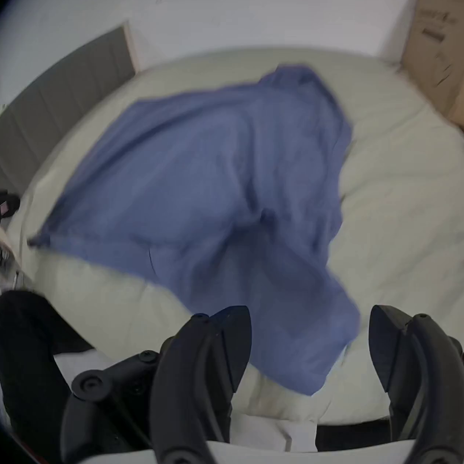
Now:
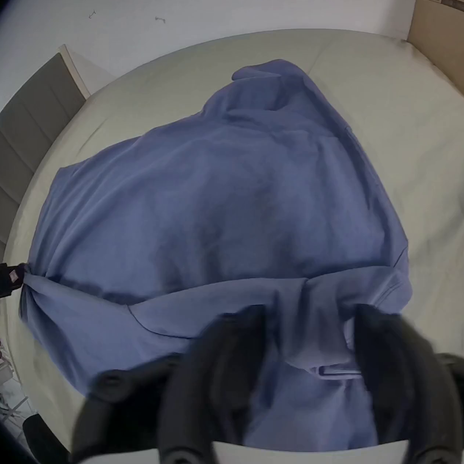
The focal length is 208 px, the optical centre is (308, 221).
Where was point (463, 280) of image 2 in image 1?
[383, 153]
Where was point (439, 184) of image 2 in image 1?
[376, 122]
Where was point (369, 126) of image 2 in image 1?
[343, 99]
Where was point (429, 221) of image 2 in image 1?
[365, 131]
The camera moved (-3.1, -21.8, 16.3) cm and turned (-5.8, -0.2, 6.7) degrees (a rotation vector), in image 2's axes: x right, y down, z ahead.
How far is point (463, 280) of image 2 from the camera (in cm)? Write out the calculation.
Match in image 1: (383, 153)
Lens distortion: too large to triangulate
Depth by eye ≈ 15.2 cm
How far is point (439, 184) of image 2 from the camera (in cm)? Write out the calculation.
Match in image 1: (376, 122)
Lens distortion: too large to triangulate
Depth by eye ≈ 19.9 cm
